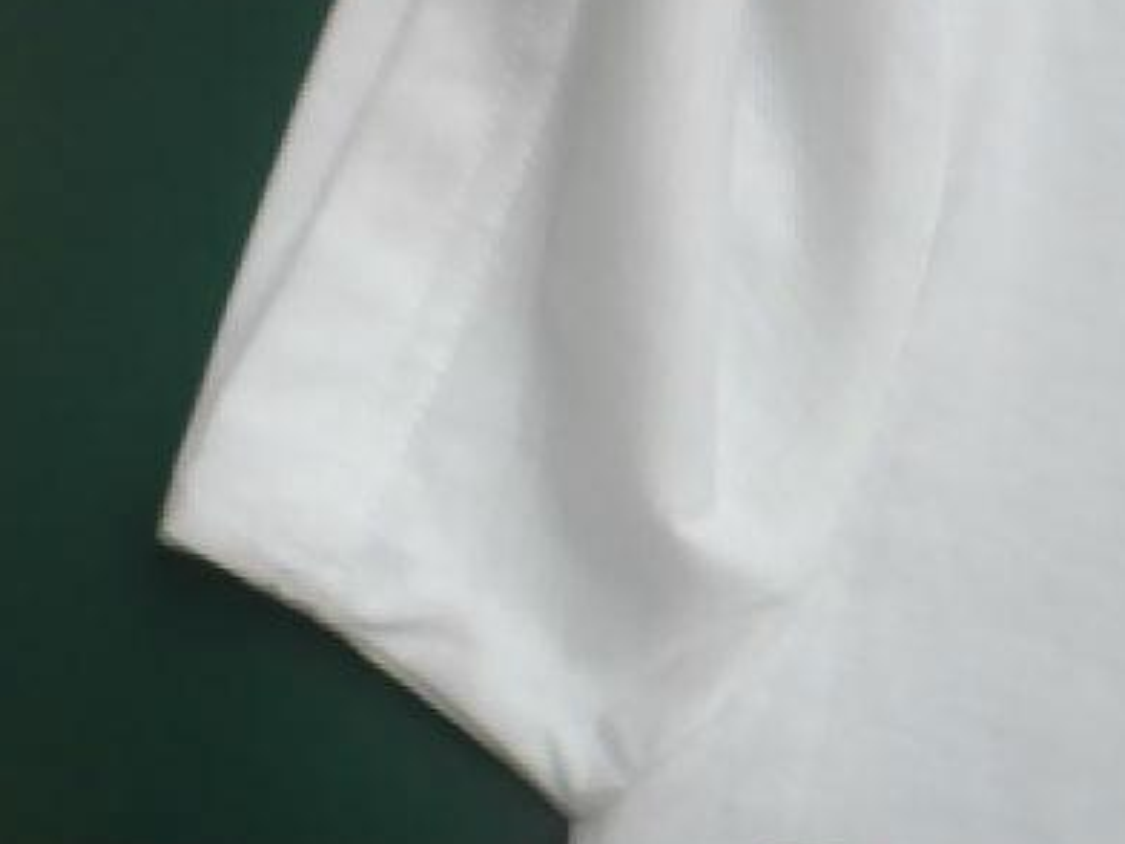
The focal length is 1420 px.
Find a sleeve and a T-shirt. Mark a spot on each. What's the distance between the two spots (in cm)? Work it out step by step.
Sleeve: pixel (538, 409), depth ~ 17.6 cm
T-shirt: pixel (816, 391), depth ~ 17.5 cm
Gap across the image ~ 3.4 cm
Depth gap = 17.6 - 17.5 = 0.1 cm
Distance = sqrt(gap across the image**2 + depth gap**2) = sqrt(3.4**2 + 0.1**2) = 3.4 cm
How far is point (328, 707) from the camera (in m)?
0.170
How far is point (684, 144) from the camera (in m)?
0.179
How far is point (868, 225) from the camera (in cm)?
17.8
